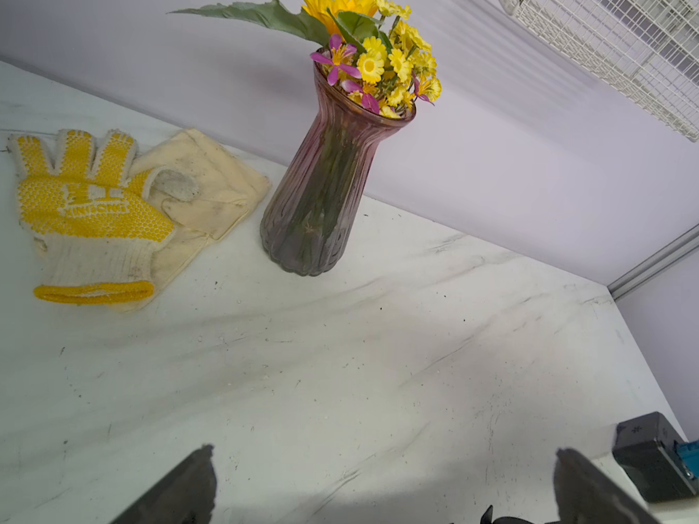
Input: What is the forward (approach-axis) distance from the jaw tips to the yellow work glove near x=84, y=206?
Output: 0.248 m
Input: how far is the cream cloth near x=211, y=190 away from the gripper tips
Output: 0.418 m
Input: State the lateral offset of the yellow work glove near x=84, y=206 with respect to the gripper tips.
Output: left 0.278 m
